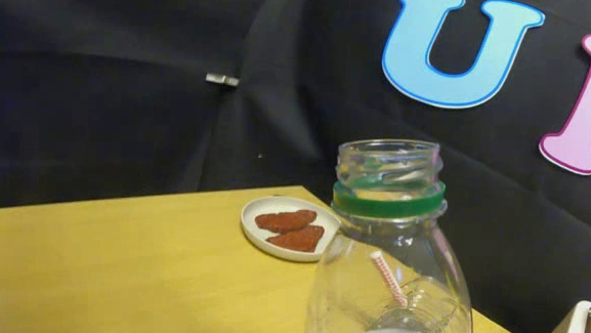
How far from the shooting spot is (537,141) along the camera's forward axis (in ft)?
1.473

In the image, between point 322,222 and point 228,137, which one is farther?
point 228,137

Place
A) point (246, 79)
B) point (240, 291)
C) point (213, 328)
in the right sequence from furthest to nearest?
point (246, 79) > point (240, 291) > point (213, 328)

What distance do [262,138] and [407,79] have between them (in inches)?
20.78

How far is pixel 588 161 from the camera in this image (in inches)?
14.93

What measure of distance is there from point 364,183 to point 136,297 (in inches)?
16.52

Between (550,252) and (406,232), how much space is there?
20.50 inches

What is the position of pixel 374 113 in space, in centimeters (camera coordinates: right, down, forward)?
(16.9, -13.8, 72.5)

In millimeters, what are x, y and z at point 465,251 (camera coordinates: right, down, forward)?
(309, 178, 541)

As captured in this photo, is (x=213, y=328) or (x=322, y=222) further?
(x=322, y=222)

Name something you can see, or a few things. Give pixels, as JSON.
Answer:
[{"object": "uncapped clear plastic bottle", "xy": [387, 321]}]

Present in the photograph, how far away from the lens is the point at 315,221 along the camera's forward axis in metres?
0.686

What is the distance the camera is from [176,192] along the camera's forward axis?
44.15 inches

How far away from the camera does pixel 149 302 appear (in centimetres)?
37.9

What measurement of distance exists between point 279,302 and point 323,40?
76.0 cm

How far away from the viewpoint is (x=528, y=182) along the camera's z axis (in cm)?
45.8

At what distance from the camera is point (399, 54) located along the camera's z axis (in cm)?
67.7

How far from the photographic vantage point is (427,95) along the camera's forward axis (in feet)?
2.034
